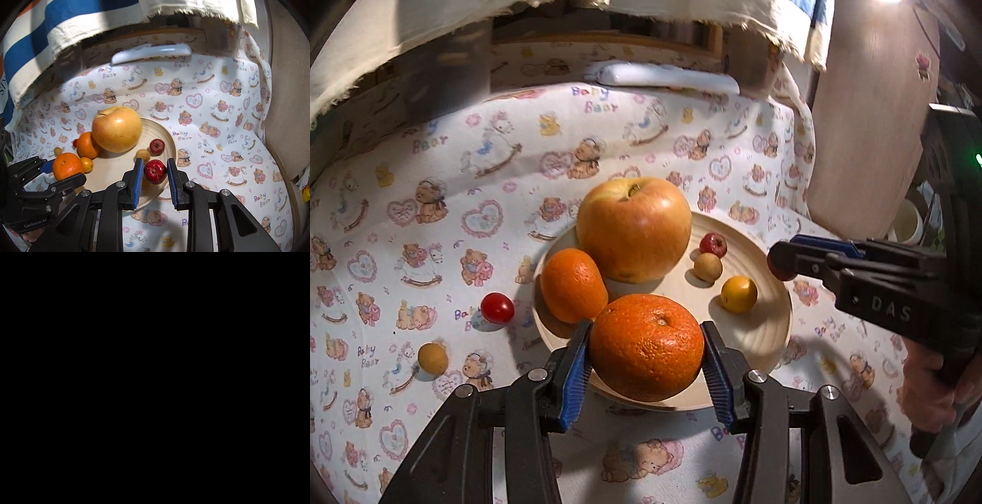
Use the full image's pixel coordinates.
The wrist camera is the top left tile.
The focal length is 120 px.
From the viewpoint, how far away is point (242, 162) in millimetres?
180

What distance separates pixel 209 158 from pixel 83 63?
33.2cm

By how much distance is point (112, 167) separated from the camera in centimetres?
18.7

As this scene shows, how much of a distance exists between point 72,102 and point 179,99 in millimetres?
238

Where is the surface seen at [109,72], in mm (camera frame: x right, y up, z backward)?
(-81, 106, -185)

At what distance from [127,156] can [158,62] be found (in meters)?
0.17

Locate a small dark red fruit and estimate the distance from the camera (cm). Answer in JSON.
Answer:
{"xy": [155, 171], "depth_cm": 11.6}

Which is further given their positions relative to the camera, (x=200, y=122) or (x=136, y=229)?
(x=200, y=122)

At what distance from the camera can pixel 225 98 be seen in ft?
0.67

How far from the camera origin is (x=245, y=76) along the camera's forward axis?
17.3cm

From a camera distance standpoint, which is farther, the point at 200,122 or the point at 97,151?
the point at 200,122

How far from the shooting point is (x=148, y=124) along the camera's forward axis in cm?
23.5

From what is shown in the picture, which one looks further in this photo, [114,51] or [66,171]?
[114,51]

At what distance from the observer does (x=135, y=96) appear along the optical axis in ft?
0.73

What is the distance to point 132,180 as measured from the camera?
83mm

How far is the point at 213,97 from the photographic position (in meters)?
0.21

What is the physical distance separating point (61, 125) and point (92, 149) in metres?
0.18

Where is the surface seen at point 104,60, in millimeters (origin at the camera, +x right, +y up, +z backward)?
(-129, 176, -243)
